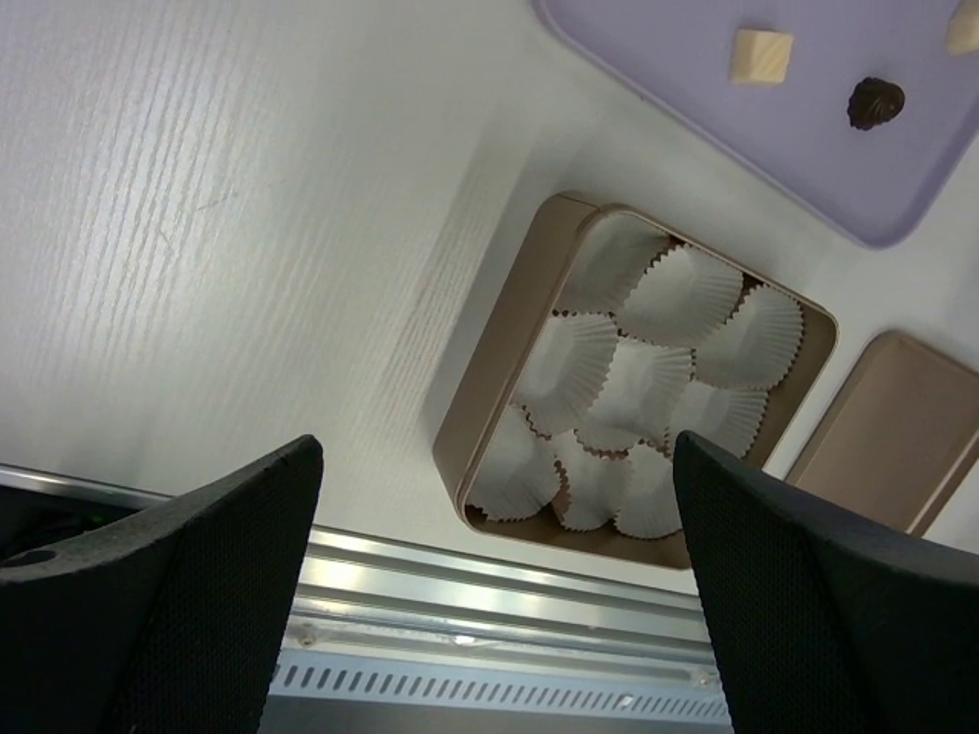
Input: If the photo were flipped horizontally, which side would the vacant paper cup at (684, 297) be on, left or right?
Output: left
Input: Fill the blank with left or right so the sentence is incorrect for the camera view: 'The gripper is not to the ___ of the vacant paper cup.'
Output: left
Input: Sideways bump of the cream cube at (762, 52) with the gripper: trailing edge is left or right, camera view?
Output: left
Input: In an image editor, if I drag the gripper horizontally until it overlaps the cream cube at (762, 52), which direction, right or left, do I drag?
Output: right
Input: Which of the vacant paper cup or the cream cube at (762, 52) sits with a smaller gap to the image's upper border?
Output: the cream cube
